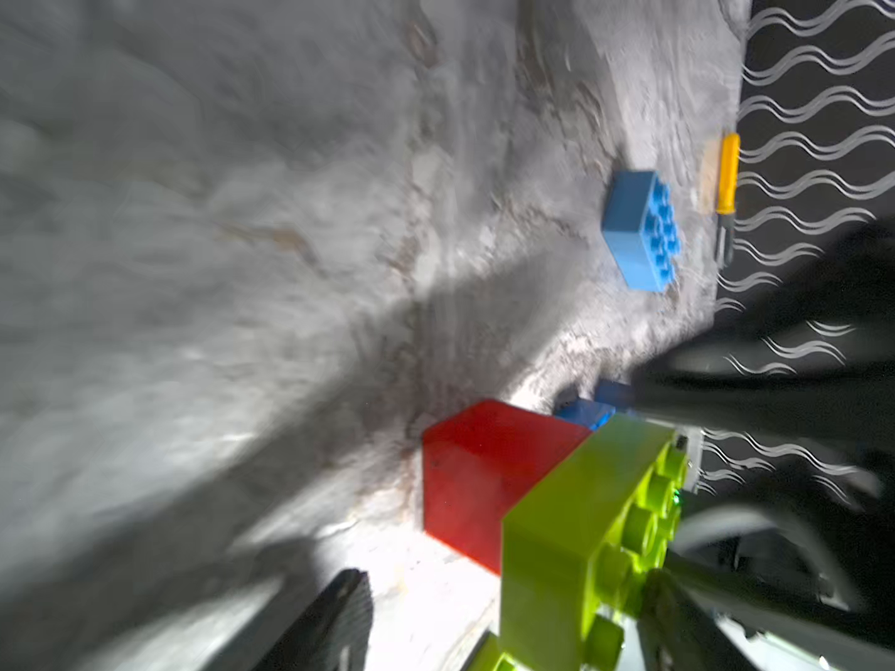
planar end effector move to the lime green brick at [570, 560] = 12 mm right, then 22 mm up
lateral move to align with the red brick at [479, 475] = 7 mm left
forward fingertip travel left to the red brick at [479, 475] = 22 mm
